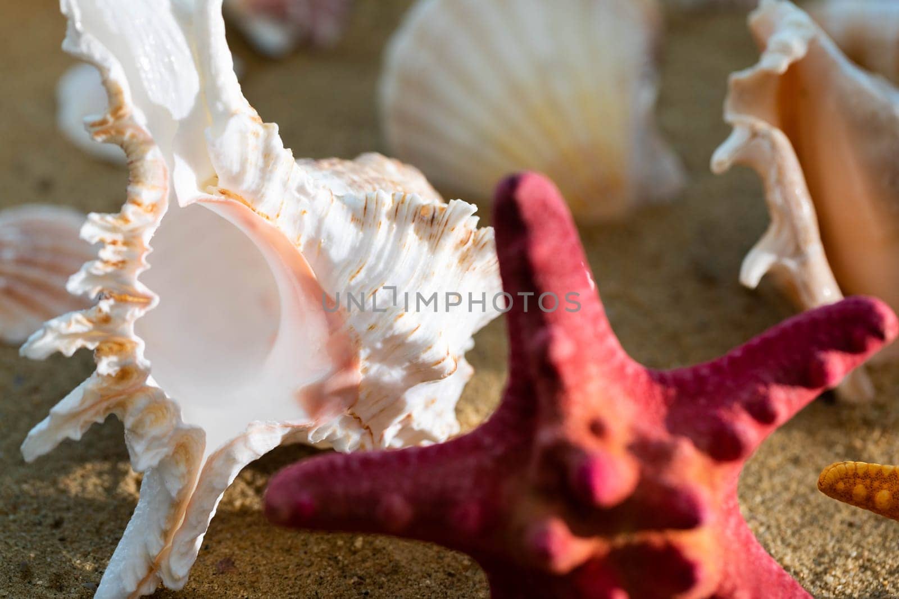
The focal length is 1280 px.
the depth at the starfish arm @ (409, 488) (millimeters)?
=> About 229 millimeters
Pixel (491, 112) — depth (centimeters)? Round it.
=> About 37 centimeters
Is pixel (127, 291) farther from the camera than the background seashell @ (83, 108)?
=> Nope
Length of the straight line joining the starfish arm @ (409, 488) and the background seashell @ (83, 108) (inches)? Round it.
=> About 9 inches
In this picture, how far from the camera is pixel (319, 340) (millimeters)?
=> About 270 millimeters
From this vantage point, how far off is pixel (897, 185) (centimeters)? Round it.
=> About 31 centimeters
